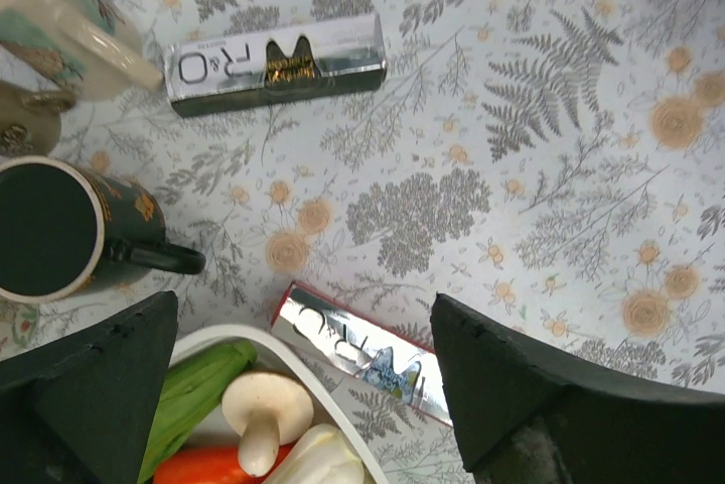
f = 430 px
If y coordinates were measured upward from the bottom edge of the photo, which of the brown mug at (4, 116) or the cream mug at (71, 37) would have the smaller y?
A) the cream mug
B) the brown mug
B) the brown mug
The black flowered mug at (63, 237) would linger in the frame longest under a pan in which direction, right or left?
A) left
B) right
A) left
